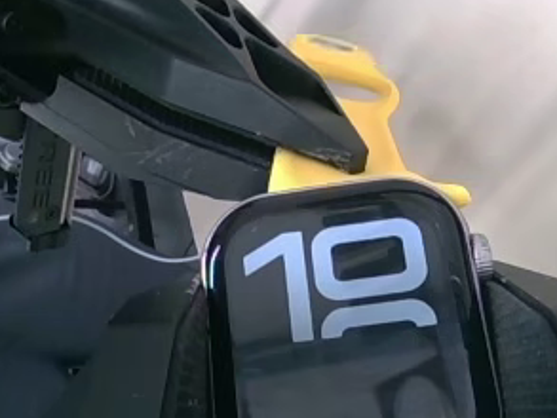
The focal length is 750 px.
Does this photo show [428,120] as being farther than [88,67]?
Yes

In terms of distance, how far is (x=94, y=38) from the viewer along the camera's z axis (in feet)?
0.387

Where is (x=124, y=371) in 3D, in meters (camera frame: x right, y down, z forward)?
(-0.016, 0.016, 0.075)

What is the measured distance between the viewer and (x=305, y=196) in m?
0.098

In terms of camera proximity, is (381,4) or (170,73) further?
(381,4)

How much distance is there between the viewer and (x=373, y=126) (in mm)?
130

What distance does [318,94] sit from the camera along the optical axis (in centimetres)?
11.3

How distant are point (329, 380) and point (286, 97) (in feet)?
0.138

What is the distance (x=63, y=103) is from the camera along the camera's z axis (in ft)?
0.425

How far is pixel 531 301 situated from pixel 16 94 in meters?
0.097

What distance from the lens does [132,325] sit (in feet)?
0.280

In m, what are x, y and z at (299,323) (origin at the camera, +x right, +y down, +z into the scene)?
(0.002, 0.014, 0.090)

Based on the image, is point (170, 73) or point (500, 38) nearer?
point (170, 73)

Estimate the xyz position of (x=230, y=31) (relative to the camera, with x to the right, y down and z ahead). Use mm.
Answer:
(-7, -26, 111)

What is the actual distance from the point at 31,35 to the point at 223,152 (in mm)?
42

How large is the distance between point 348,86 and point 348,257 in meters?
0.058

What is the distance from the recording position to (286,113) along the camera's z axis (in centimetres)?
10.7

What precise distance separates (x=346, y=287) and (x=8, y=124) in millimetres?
83

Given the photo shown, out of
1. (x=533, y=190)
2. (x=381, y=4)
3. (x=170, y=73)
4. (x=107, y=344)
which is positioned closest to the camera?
(x=107, y=344)

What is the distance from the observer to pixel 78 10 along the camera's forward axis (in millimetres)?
118

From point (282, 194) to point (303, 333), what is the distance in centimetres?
1.9

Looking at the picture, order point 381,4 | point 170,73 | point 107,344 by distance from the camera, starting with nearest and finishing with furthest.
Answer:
point 107,344 → point 170,73 → point 381,4

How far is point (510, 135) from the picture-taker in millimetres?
173
